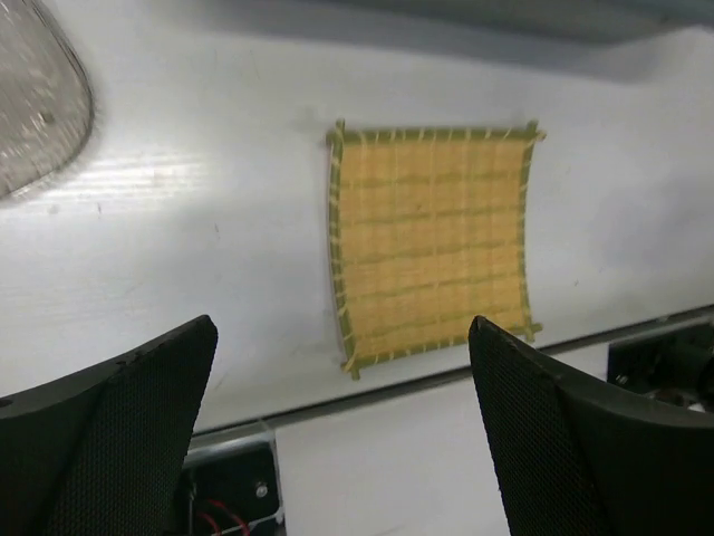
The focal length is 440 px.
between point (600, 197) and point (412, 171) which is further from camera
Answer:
point (600, 197)
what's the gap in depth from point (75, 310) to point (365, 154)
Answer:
around 5.9 cm
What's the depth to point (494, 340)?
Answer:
around 11.9 cm
